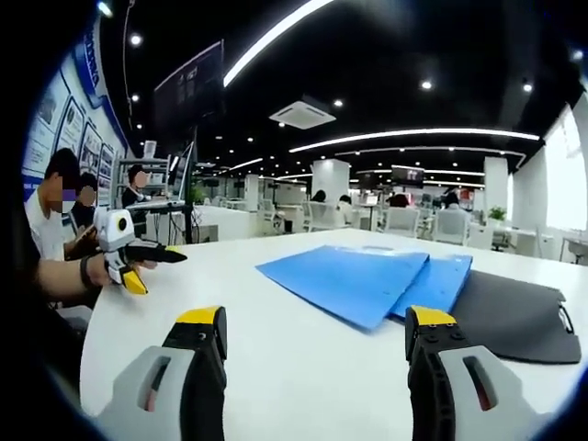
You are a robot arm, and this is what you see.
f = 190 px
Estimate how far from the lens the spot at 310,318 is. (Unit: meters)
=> 0.255 m.
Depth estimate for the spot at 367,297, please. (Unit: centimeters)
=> 28.0 cm.
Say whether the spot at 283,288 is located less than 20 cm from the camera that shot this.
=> No.
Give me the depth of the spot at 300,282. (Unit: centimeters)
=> 35.5 cm.
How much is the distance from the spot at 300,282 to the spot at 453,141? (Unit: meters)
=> 5.402 m.
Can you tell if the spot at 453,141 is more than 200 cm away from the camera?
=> Yes.
